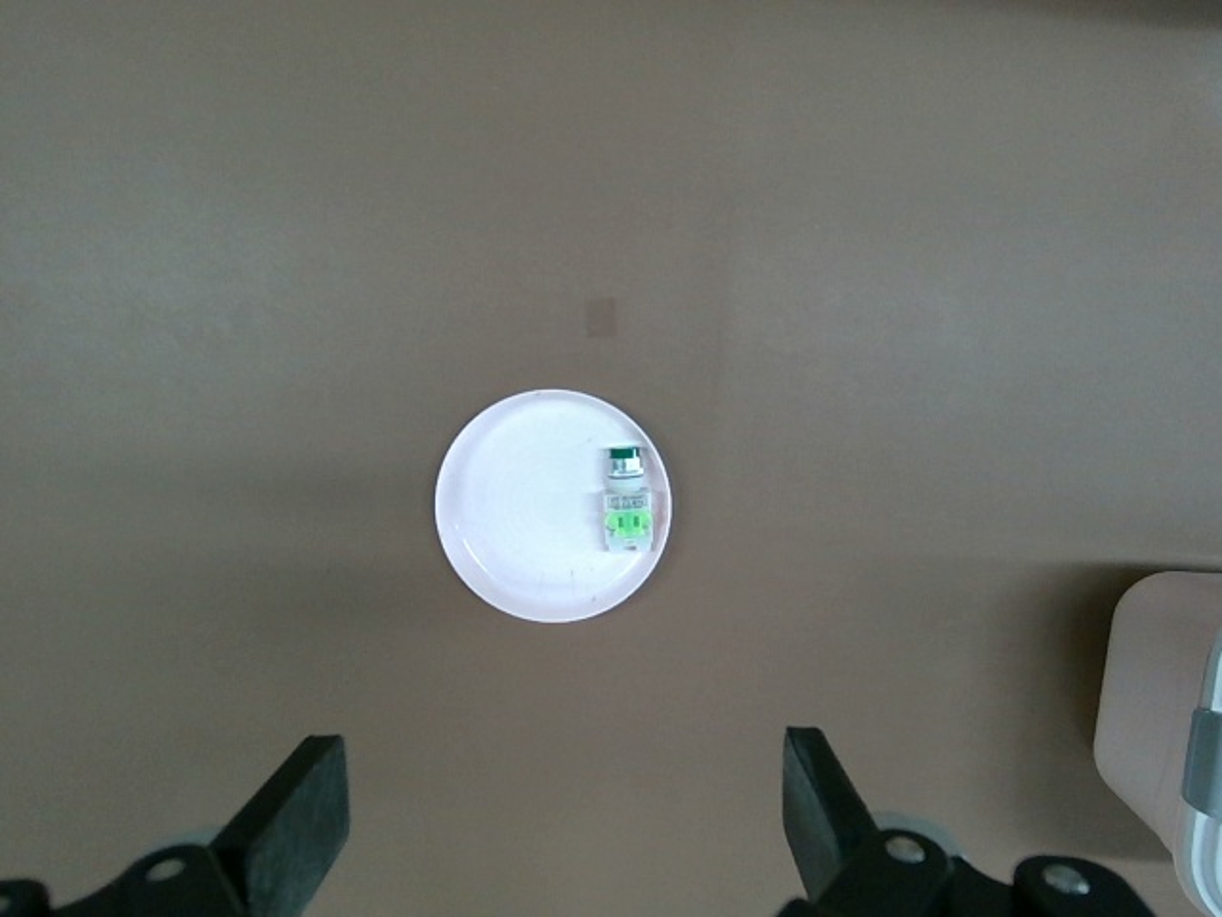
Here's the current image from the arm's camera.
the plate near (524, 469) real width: 187mm.
